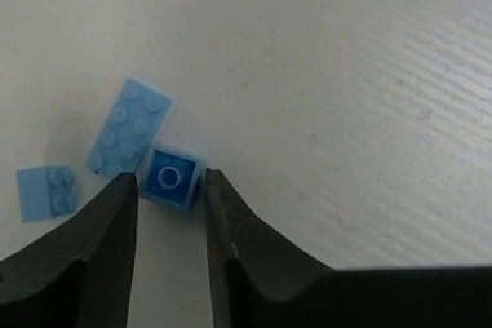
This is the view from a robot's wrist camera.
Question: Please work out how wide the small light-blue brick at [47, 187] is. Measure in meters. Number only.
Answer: 0.017

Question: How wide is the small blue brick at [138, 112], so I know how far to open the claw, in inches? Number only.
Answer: 0.6

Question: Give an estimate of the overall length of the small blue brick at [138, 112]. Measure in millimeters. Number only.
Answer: 31

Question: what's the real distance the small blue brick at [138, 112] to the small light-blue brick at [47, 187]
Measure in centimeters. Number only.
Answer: 3.5

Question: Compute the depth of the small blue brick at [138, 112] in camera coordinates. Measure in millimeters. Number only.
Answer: 158

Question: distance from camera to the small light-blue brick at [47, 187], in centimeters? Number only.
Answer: 15.0

